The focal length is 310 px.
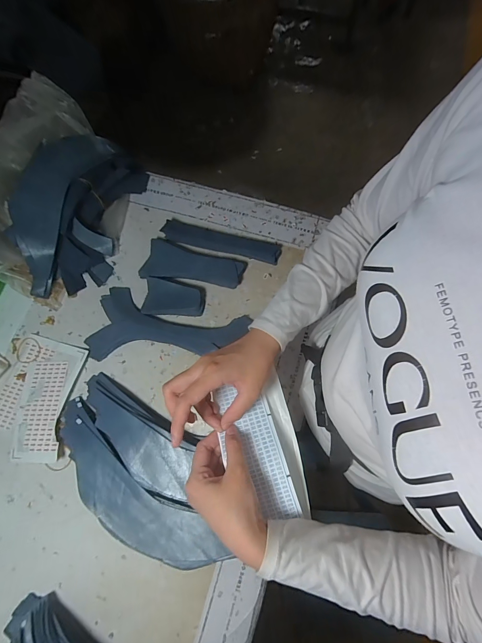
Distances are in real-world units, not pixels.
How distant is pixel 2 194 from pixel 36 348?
236 mm

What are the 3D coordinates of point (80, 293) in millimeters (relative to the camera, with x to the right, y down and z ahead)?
(-268, -45, 549)

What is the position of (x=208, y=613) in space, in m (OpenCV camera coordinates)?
(-0.042, 0.387, 0.405)

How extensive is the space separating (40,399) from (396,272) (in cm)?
52.2

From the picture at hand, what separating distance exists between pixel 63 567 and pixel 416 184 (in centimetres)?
62.1

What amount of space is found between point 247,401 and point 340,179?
156.1 cm

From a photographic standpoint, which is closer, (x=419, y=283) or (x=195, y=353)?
(x=419, y=283)

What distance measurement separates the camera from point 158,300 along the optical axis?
0.51 meters

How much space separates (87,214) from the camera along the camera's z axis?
0.55m

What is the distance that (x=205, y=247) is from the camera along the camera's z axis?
0.55m

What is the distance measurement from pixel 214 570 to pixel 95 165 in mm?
644

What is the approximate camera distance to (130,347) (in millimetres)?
516

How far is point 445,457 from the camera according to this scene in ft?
0.55

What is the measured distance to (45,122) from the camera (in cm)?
53.3

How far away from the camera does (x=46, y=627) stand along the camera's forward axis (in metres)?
0.38

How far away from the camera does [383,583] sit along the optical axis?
10.34 inches

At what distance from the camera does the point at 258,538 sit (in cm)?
27.2

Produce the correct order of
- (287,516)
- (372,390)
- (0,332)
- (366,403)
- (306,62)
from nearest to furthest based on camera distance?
1. (372,390)
2. (366,403)
3. (287,516)
4. (0,332)
5. (306,62)

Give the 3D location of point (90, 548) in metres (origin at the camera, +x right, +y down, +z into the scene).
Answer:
(-0.208, 0.316, 0.439)

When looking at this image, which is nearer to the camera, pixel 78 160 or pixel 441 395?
pixel 441 395

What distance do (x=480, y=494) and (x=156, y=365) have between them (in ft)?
1.44

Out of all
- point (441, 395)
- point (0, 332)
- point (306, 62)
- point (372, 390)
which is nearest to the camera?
point (441, 395)

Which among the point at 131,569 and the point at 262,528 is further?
the point at 131,569
